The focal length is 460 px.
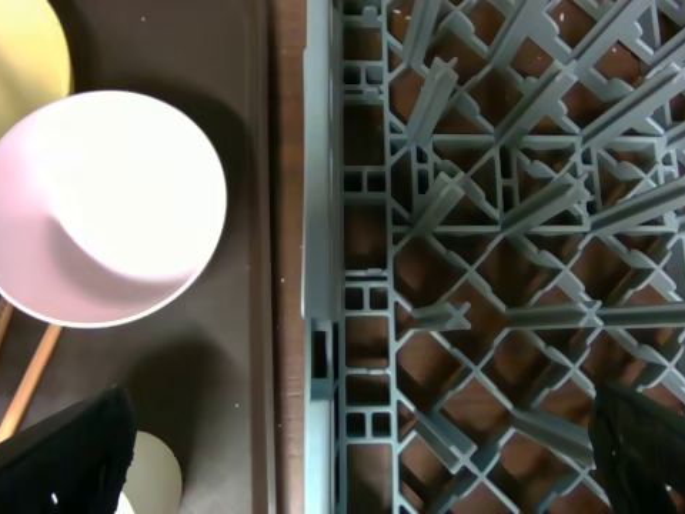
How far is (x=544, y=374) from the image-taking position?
0.842ft

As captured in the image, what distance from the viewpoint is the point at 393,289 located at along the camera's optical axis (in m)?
0.26

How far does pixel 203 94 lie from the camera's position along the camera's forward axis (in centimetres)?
28.5

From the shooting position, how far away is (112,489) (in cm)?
9.0

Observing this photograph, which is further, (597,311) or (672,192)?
(597,311)

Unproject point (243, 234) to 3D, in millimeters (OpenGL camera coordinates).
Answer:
(-57, 13, -271)

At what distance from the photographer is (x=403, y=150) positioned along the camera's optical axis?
27.1cm

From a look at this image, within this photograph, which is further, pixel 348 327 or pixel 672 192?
pixel 348 327

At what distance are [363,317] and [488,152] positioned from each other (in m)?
0.12

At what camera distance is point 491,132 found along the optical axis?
272 mm

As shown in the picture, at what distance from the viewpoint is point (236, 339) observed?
0.856ft

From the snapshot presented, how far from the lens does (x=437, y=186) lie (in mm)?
203

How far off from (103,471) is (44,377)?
0.21 metres

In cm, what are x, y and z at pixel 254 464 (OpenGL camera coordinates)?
(-4.7, -11.1, -24.9)

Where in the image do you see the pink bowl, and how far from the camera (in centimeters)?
(97, 207), 26.3 centimeters

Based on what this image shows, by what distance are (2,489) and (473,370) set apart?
22.2 cm

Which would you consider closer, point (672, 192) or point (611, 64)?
point (672, 192)

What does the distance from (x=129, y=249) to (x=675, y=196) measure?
276 mm
